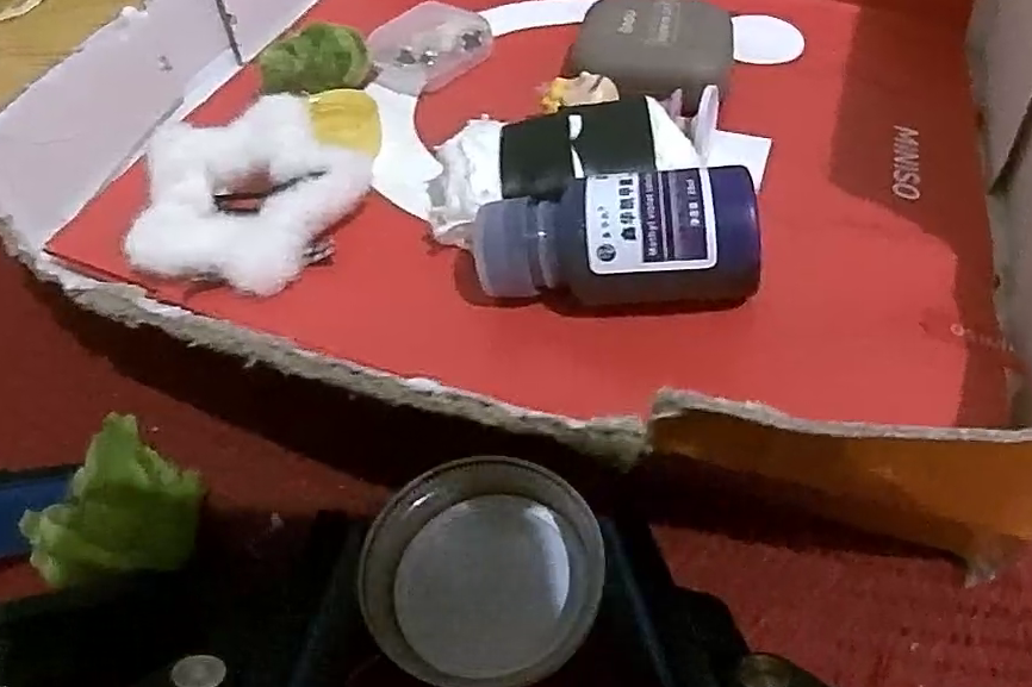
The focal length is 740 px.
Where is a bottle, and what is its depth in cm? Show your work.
Position in the image: (629, 238)
Endpoints: (472, 251), (759, 233)
Size in pixels = sqrt((759 - 472)^2 + (251 - 233)^2) = 288 px
Physical size ≈ 5.8 cm
Depth = focal length * physical size / size in pixels = 740 * 5.8 / 288 = 14.9 cm
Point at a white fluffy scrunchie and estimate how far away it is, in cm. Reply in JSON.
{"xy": [179, 238], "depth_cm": 16.9}
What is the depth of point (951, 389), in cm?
12.4
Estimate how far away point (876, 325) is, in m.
0.14
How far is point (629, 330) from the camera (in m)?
0.15
